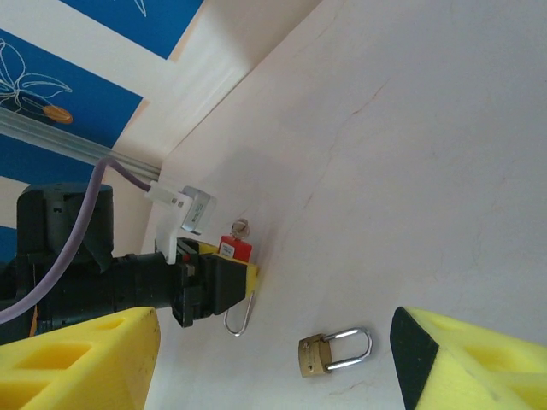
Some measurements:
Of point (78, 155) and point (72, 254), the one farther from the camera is point (78, 155).
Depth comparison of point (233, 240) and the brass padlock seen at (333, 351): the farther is point (233, 240).
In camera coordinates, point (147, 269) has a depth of 31.3 cm.
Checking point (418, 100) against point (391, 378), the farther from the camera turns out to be point (418, 100).
